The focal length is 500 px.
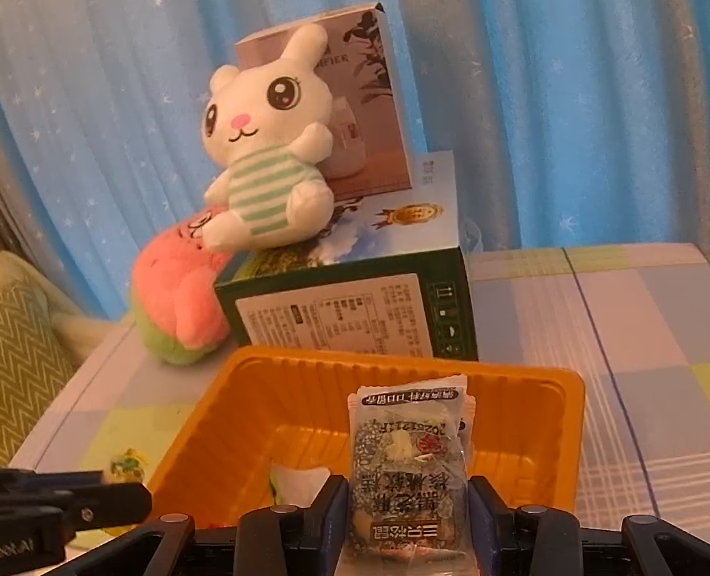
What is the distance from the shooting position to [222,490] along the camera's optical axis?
0.348 meters

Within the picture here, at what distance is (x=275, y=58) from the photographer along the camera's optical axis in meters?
0.421

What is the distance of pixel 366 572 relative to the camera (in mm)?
119

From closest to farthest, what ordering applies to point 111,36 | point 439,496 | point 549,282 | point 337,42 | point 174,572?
point 174,572
point 439,496
point 337,42
point 549,282
point 111,36

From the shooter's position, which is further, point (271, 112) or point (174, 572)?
point (271, 112)

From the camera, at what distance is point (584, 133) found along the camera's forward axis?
598 mm

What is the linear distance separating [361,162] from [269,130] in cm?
11.9

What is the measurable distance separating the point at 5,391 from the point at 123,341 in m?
0.651

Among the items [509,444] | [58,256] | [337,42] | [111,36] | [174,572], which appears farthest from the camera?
[58,256]

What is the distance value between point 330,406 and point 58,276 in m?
1.271

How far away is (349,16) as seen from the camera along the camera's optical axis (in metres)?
0.402

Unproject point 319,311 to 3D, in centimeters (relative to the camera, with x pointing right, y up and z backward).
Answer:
(-2.8, -1.9, -39.8)

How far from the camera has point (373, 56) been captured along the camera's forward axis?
0.419 m

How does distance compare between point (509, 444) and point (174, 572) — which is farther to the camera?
point (509, 444)

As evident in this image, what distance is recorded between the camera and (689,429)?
11.91 inches

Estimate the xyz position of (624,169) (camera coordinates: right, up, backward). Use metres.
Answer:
(0.348, 0.170, -0.581)

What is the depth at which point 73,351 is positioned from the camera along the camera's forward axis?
1.186 m

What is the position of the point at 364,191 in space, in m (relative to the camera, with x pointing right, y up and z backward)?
(0.008, 0.096, -0.487)

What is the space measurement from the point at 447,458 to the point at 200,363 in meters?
0.456

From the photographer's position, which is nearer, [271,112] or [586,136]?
[271,112]

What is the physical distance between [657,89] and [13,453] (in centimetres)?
142.4

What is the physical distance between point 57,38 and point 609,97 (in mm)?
1052

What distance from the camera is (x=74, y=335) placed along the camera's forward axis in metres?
1.175
